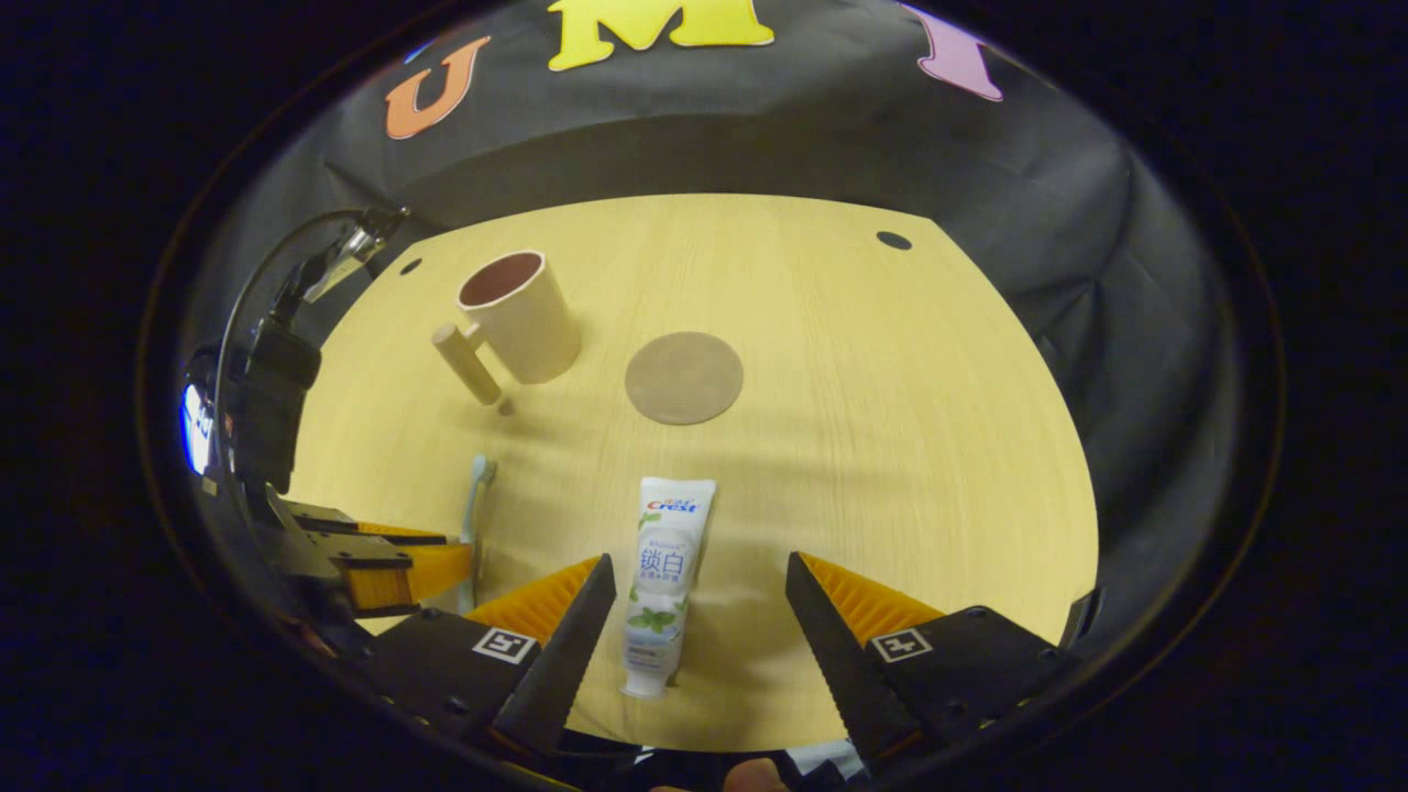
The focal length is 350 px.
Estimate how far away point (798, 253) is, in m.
0.342
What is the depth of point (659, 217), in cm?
41.4
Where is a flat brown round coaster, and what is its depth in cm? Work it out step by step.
Pixel: (683, 378)
Edge pixels: (625, 378), (743, 378)
Size in pixels = 743 - 625 = 118 px
Actual size ≈ 8.6 cm
Distance = focal length * actual size / size in pixels = 350 * 8.6 / 118 = 25.5 cm
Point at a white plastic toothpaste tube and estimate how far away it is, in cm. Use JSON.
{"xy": [663, 578], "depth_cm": 14.7}
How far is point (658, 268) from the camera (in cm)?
33.6
